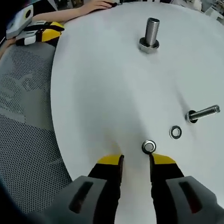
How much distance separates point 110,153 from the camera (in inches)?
5.06

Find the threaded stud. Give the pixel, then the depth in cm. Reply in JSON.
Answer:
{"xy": [151, 33], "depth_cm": 11.0}

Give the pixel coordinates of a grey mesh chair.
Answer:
(20, 121)

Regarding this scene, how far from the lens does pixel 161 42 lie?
15.1 centimetres

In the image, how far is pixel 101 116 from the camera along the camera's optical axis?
0.14 m

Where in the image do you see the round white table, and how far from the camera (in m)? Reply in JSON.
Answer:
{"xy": [116, 93], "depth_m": 0.144}

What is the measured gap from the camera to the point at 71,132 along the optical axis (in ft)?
0.48

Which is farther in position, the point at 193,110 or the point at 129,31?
the point at 129,31

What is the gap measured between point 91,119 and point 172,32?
0.28 m

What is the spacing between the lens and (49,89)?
18.5cm

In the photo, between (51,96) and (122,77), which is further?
(51,96)

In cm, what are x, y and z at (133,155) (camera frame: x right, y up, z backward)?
(2.7, -5.9, -12.2)

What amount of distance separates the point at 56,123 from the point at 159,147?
6.73 inches

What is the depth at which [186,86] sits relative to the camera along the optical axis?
0.408 feet

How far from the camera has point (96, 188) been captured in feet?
0.18

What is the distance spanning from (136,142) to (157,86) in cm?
8.9

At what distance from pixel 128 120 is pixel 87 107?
0.06 m

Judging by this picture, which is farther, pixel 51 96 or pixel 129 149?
pixel 51 96

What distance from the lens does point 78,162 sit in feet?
0.44

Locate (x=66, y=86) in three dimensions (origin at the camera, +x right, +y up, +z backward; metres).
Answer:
(-0.086, 0.046, -0.166)
